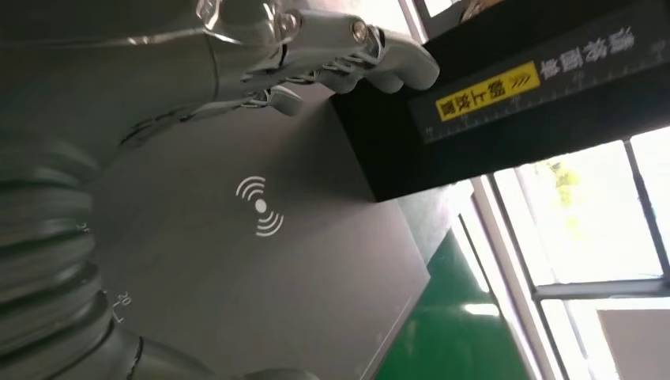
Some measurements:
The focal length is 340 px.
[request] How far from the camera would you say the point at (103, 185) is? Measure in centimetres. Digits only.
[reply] 21.4
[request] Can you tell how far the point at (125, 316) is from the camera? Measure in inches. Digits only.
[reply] 8.2
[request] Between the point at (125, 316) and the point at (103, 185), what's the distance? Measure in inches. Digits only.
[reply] 3.3
